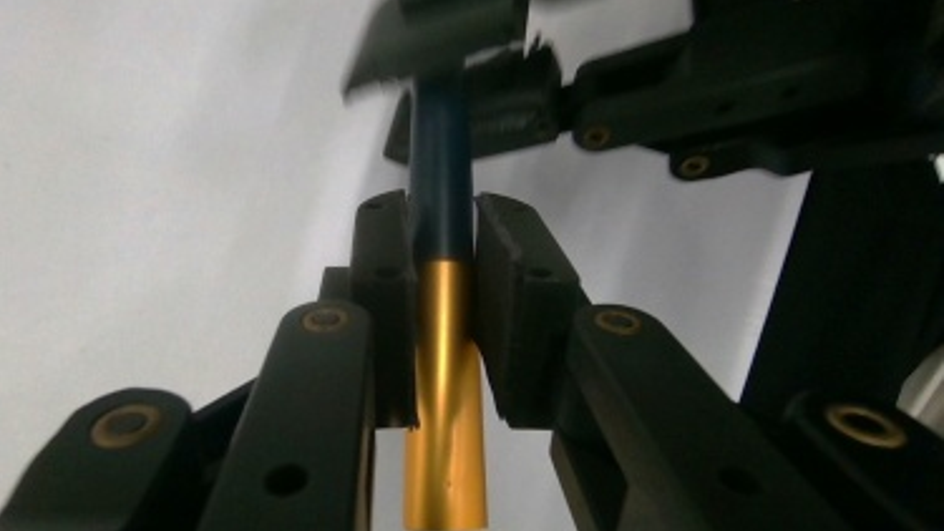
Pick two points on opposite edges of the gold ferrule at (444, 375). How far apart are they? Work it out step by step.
Physical size: about 4.8 cm
Opposite edges: (444, 262), (444, 529)
Apparent size = 529 - 262 = 267 px
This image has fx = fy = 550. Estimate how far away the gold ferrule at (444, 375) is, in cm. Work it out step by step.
Distance from the camera = focal length * physical size / apparent size = 550 * 4.8 / 267 = 9.9 cm
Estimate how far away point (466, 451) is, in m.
0.10
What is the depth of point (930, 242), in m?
0.21
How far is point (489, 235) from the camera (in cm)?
10.0
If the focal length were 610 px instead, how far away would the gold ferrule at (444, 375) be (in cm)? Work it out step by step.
Distance from the camera = focal length * physical size / apparent size = 610 * 4.8 / 267 = 11.0 cm
